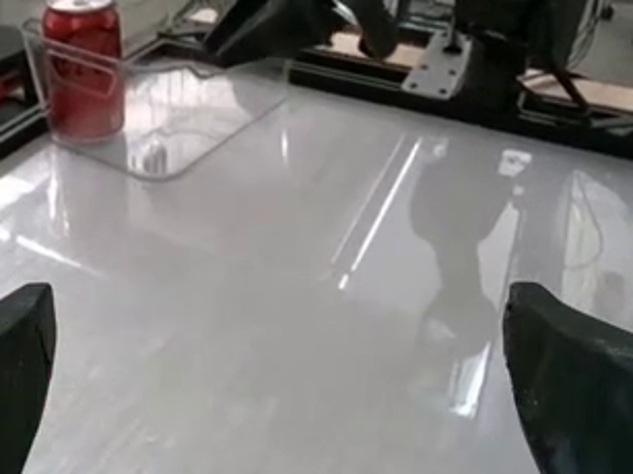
Of point <213, 283> and point <192, 17>, the one sitting further away is point <192, 17>.
Point <246, 188> and point <609, 167> sit about 14 inches from each other.
In the comparison between point <246, 188> and point <236, 44>, the closer to the camera is point <236, 44>.
Depth comparison of point <178, 215> and point <609, 167>: the farther is point <609, 167>.
The camera is separated from point <116, 23> by 21 inches.
The distance from point <116, 23> to point <192, 17> is 12 inches.
Point <178, 215> and point <236, 44> are 6 inches apart.
